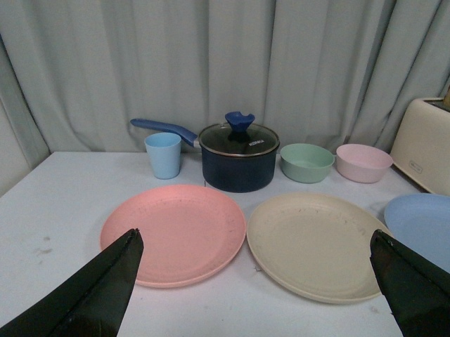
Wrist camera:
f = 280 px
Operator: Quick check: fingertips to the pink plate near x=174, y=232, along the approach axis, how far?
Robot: The remaining forward travel before the fingers are even with the pink plate near x=174, y=232 is 27.5 cm.
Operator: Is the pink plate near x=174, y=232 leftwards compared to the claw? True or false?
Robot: true
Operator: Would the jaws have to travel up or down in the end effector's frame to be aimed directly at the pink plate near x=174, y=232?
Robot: In the gripper's own frame, the vertical direction toward the pink plate near x=174, y=232 is down.
